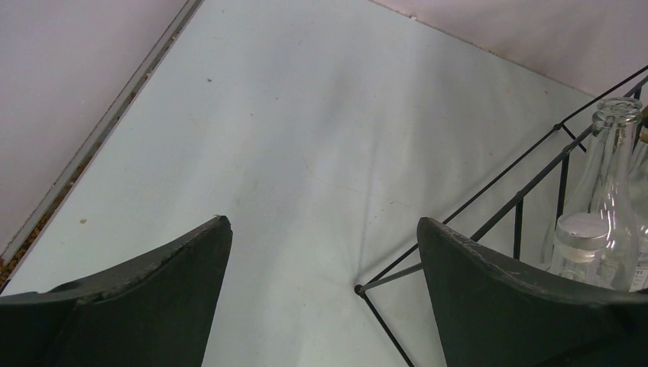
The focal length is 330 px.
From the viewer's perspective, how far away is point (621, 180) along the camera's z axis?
12.05 inches

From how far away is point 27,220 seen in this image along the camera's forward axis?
0.361 metres

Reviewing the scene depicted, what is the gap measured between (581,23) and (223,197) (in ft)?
2.275

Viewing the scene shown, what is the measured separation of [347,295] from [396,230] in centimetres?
11.1

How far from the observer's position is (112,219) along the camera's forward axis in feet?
1.178

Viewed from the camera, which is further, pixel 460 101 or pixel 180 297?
pixel 460 101

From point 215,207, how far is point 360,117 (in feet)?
0.822

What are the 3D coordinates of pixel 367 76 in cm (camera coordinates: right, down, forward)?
(6.9, -17.9, 54.2)

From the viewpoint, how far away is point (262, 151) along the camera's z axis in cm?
43.8

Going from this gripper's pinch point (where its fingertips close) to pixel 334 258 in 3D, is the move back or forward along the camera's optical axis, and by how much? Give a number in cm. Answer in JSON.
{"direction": "forward", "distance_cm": 25.5}

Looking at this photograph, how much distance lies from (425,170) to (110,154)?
41.9 cm

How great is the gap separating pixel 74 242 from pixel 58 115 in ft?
0.462

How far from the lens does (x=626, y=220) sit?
320 millimetres

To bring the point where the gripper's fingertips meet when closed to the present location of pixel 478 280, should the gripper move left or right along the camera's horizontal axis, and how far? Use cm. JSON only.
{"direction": "right", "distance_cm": 4.4}

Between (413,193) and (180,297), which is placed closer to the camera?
(180,297)

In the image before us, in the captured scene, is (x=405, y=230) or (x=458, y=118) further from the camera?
(x=458, y=118)

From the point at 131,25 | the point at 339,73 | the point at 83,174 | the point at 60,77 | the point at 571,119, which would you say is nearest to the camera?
the point at 60,77

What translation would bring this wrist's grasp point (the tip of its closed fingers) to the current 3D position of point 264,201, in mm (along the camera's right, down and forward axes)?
(-74, 4, 262)

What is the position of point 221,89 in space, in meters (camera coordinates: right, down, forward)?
(-0.148, -0.132, 0.460)

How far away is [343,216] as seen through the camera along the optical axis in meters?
0.430

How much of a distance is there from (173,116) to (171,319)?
387 millimetres

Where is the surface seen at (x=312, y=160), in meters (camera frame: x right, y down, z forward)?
(-0.019, -0.033, 0.451)

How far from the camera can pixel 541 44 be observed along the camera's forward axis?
64.1 cm

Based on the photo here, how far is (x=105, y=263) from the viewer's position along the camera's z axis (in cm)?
34.1

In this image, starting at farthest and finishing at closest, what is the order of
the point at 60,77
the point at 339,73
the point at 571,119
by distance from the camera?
1. the point at 571,119
2. the point at 339,73
3. the point at 60,77

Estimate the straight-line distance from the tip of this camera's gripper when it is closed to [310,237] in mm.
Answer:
263

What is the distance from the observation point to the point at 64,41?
0.332m
